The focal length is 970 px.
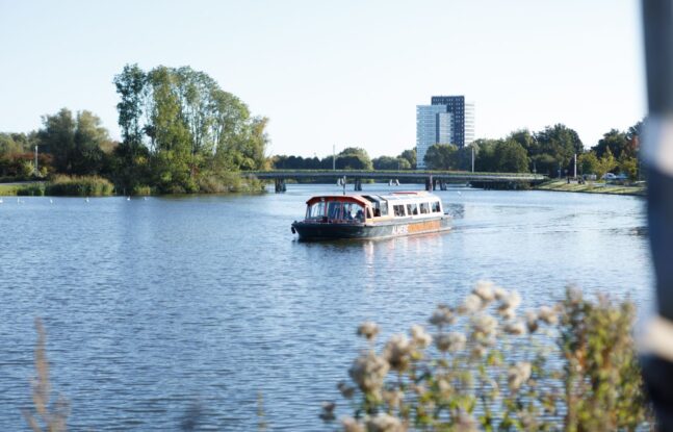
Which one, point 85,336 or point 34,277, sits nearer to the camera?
point 85,336

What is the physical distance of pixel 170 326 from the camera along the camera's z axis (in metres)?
24.7

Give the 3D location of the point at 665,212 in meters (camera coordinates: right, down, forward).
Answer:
(0.78, -0.01, 2.28)

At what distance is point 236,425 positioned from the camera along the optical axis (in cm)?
1547

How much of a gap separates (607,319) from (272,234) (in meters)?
51.1

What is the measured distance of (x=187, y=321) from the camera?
83.5ft

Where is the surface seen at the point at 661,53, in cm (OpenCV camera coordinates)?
(78, -39, 232)

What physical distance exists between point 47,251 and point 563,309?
4197 centimetres

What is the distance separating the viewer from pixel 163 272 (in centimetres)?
3800

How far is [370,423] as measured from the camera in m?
5.65

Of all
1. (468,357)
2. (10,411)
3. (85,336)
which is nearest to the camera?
(468,357)

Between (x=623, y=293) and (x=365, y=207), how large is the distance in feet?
75.3

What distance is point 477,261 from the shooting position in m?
42.9

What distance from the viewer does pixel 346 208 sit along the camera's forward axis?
52.2 metres

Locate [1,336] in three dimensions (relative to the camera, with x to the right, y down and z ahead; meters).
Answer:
(-7.86, 2.83, 22.67)

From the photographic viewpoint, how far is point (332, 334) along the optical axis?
23000mm

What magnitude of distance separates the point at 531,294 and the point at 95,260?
20.1m

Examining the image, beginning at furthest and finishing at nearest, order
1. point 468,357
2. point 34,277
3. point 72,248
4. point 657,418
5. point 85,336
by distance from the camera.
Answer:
point 72,248 > point 34,277 > point 85,336 > point 468,357 > point 657,418

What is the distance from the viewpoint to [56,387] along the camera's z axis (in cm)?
1762

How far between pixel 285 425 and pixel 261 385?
2.57 m

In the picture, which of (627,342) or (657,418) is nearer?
(657,418)

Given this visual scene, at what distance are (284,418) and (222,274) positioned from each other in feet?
72.0

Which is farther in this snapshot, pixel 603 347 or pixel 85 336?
pixel 85 336
